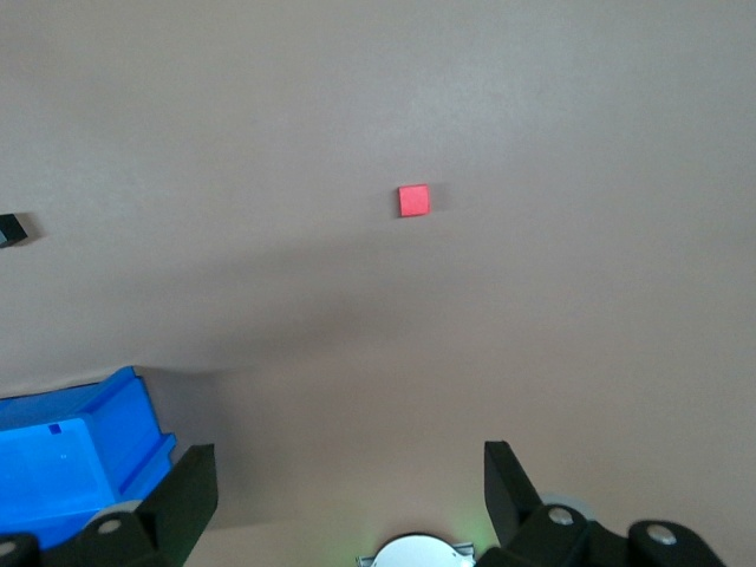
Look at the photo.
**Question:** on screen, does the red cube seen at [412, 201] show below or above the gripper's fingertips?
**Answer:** The red cube seen at [412, 201] appears above the gripper's fingertips in the picture.

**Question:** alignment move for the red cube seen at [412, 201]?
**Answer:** 5.4 centimetres right and 11.6 centimetres up, then it's aligned.

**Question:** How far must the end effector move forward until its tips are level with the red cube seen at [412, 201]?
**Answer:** 41.3 centimetres in the pointing direction.

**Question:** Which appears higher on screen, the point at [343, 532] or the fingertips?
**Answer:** In the photo, the fingertips appear higher than the point at [343, 532].

